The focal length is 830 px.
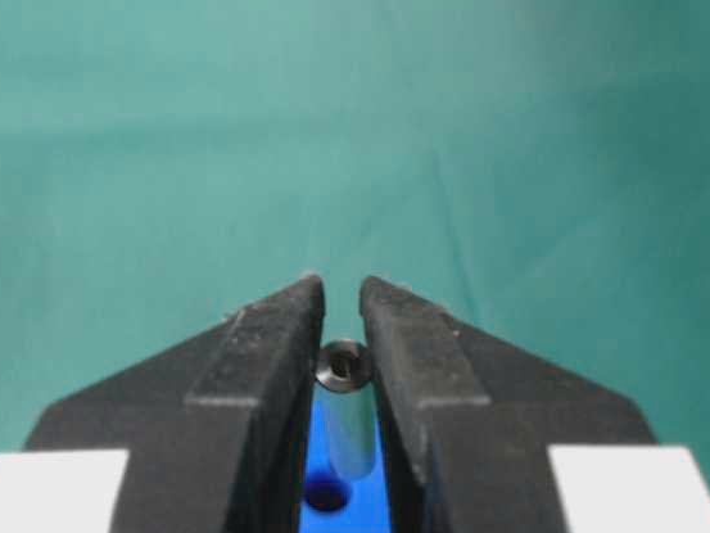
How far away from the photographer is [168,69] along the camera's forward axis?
0.364 m

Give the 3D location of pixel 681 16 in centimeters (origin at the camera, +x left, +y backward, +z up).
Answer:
(-16.1, -41.5, 12.4)

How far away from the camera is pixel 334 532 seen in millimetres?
210

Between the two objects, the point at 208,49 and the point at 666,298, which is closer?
the point at 666,298

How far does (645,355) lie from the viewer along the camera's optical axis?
11.85 inches

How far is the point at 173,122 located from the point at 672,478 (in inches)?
11.98

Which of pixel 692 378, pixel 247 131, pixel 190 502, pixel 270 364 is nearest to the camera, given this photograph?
pixel 190 502

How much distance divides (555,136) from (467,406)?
29.3cm

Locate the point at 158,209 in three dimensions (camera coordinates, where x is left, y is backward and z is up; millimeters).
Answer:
(75, -320, 22)

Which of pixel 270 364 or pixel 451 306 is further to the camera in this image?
pixel 451 306

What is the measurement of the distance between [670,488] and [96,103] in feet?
1.058

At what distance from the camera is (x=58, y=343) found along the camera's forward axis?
0.932 ft

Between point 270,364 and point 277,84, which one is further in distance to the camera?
point 277,84

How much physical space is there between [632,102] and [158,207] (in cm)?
21.4

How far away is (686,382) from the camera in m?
0.296

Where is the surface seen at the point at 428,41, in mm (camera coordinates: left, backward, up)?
(-34, -388, 104)

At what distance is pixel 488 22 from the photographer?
399 mm

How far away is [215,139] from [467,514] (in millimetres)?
293

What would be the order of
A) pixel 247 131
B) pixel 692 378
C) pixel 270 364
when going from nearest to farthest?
pixel 270 364, pixel 692 378, pixel 247 131

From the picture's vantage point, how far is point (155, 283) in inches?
11.86

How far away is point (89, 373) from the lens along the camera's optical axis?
27.9 centimetres

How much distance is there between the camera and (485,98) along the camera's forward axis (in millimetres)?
369

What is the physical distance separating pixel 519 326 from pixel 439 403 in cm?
22.4
